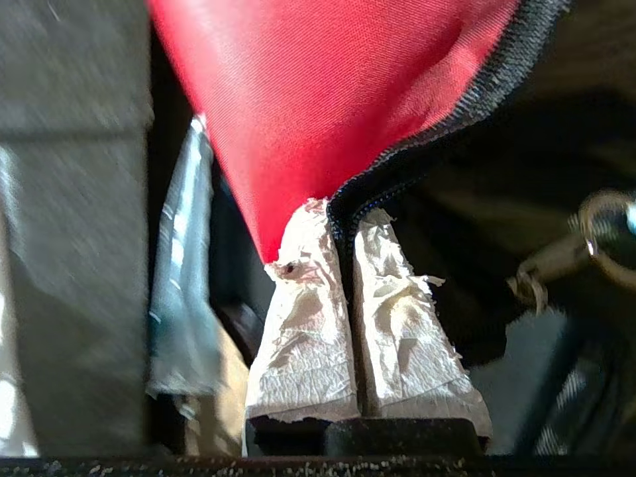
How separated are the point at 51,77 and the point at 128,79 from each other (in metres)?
0.11

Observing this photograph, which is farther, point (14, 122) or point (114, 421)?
point (114, 421)

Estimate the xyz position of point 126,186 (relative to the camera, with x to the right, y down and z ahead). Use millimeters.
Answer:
(-334, -91, 731)

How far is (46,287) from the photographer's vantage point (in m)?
0.69

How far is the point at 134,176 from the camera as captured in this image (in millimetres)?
736

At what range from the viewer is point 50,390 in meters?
0.74

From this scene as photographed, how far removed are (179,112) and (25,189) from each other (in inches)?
10.96

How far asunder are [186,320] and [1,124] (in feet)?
1.36

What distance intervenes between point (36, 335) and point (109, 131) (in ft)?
1.20

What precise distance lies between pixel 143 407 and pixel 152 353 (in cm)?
14.2

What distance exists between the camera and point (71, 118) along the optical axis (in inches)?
24.86

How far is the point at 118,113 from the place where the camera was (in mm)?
668

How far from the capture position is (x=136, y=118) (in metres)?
0.69

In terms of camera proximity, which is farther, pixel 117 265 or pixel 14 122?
pixel 117 265

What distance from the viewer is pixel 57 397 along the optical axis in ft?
2.48

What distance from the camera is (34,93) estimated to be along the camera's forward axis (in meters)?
0.59

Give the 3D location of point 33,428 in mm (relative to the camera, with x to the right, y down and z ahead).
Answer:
(-513, 342, 744)

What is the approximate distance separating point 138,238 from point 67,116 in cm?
23.7

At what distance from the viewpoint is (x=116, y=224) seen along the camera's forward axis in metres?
0.74

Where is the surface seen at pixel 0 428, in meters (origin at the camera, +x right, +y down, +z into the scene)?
(-0.544, 0.325, 0.706)

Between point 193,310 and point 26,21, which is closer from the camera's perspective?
point 26,21
